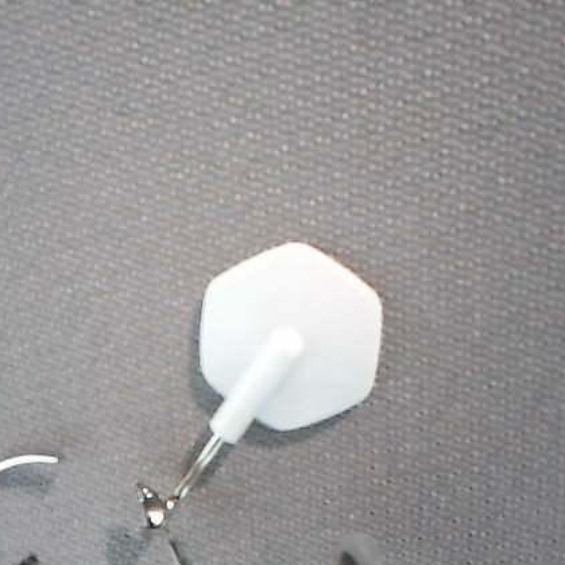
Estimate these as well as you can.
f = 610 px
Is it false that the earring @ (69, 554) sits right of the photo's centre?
Yes.
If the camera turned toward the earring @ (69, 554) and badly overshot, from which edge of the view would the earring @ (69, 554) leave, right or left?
Right.
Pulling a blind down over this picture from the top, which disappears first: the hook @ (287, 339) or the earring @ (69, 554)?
The hook.
